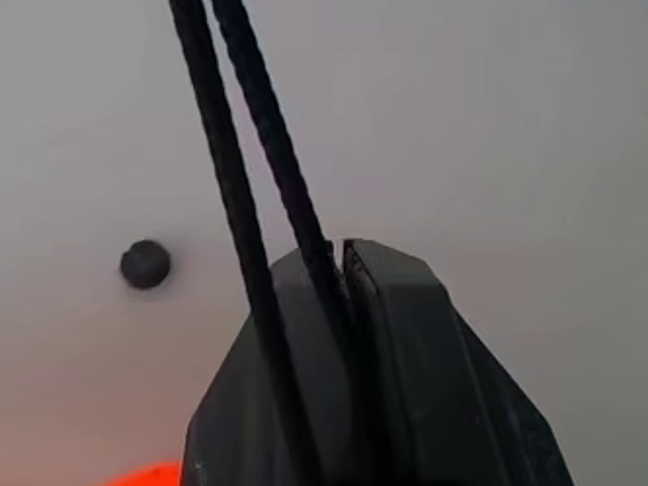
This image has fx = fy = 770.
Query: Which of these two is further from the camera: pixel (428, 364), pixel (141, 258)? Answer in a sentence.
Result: I think pixel (141, 258).
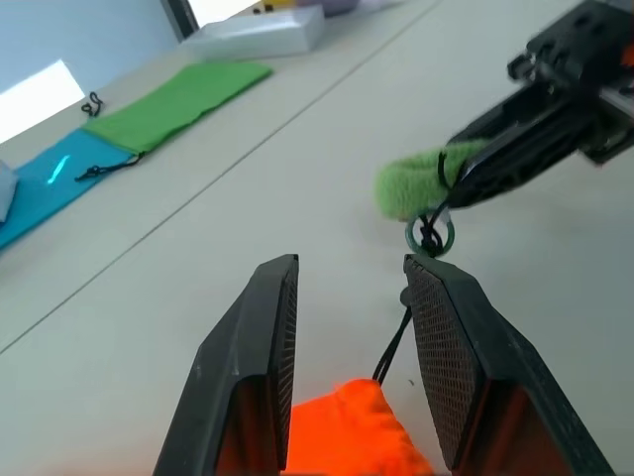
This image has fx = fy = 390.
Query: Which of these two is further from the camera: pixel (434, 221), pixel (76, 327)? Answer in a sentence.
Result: I think pixel (76, 327).
